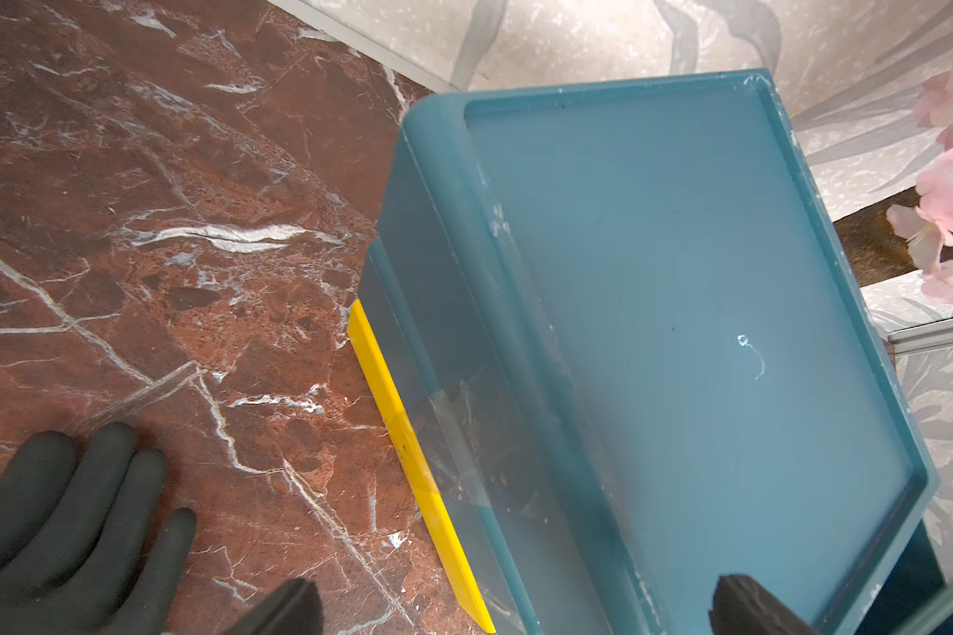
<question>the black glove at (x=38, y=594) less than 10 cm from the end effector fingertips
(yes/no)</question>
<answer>no</answer>
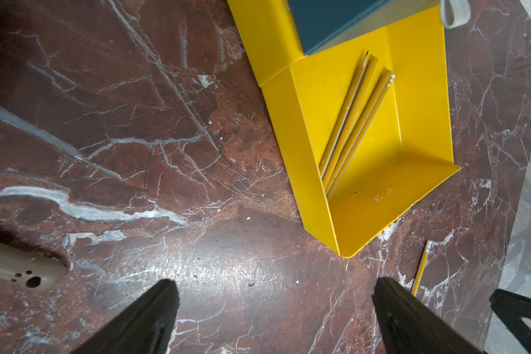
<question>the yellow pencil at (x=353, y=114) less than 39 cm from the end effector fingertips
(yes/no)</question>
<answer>yes</answer>
